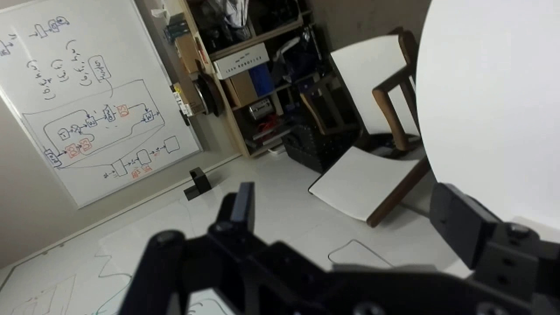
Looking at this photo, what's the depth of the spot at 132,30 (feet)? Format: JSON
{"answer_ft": 7.3}
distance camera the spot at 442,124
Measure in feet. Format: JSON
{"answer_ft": 2.4}
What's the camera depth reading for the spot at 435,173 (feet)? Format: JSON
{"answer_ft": 2.6}
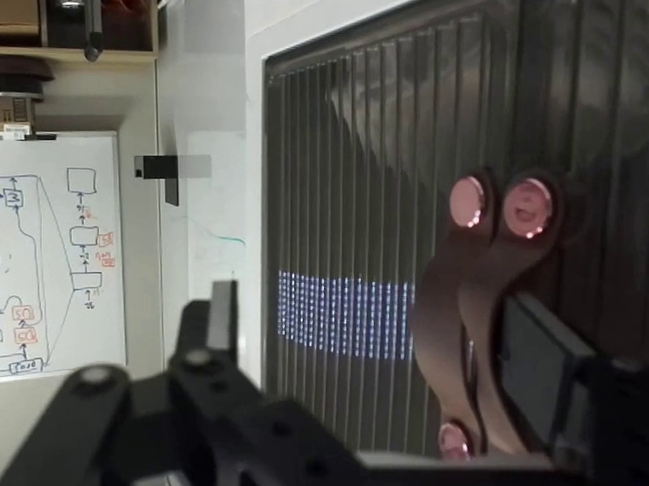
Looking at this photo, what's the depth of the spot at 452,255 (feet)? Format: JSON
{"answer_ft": 0.6}
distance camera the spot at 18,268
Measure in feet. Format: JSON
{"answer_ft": 7.7}
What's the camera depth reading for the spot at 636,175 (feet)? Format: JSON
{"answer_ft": 0.5}
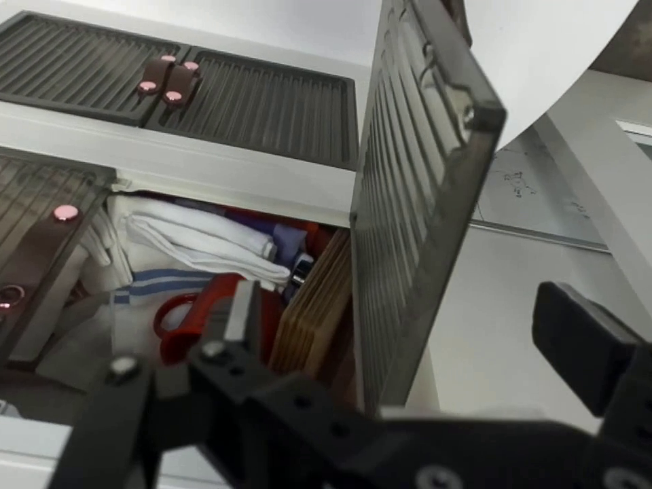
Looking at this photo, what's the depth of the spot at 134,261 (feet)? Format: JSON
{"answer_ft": 1.3}
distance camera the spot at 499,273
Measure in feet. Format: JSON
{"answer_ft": 2.7}
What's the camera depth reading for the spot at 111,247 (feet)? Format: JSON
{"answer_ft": 1.3}
